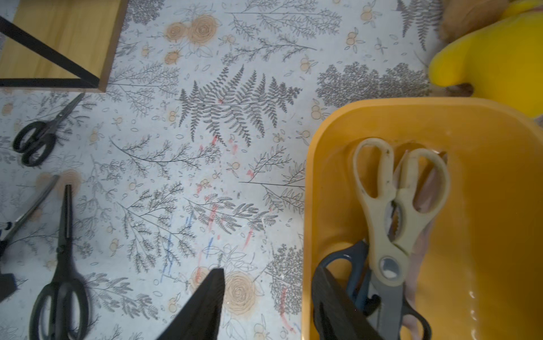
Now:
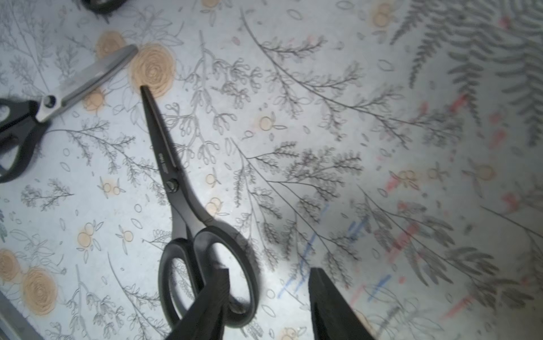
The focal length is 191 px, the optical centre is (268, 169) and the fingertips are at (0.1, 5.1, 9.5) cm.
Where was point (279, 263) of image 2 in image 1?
[156, 260]
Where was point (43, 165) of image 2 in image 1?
[6, 269]
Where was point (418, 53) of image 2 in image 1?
[191, 126]
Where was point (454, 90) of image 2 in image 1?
[211, 135]
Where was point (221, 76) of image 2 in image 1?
[105, 172]
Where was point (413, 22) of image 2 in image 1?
[185, 114]
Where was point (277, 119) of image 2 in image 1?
[137, 181]
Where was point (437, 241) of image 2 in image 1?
[228, 208]
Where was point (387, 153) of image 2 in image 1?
[192, 175]
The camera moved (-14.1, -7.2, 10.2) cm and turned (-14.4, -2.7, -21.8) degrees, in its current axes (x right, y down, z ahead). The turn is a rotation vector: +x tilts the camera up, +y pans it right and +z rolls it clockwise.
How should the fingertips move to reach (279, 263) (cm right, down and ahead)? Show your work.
Match in image 1: (156, 260)
Lens distortion: small
Without the rotation = (156, 260) rotated by (14.4, 2.7, 21.8) degrees = (158, 165)
Parallax in x = 158 - 279 = -121 px
Pixels from centre = 158 - 268 = -110 px
Depth = (focal length * move right - pixels from centre * move ahead) / parallax = (191 * (-14.1) - (-110) * 10.2) / (-121) = (-2693.1 - (-1122)) / (-121) = -1571.1 / (-121) = 13.0 cm
Right of the camera ~ 0.8 cm
Down from the camera ~ 6.0 cm
From the fingertips = (right, down, depth) - fingertips = (0.8, 6.0, 13.0) - (0.1, 5.1, 9.5) = (0.7, 0.9, 3.5) cm
Would the fingertips close on that exact spot? no
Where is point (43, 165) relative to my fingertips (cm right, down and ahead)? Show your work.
Match in image 1: (6, 269)
Lens distortion: small, but non-square pixels can throw off triangulation
Estimated depth ~ 16.2 cm
Right of the camera ~ -19.3 cm
Down from the camera ~ -0.3 cm
From the fingertips = (right, down, depth) - fingertips = (-19.3, -0.3, 16.2) - (0.1, 5.1, 9.5) = (-19.4, -5.4, 6.7) cm
Would the fingertips close on that exact spot? no
